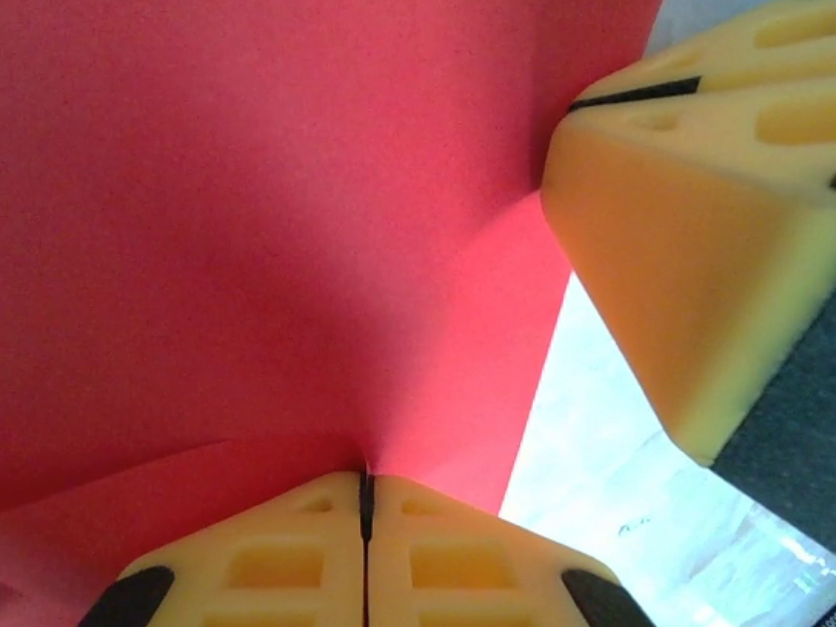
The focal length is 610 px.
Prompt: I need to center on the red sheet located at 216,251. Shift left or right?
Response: left

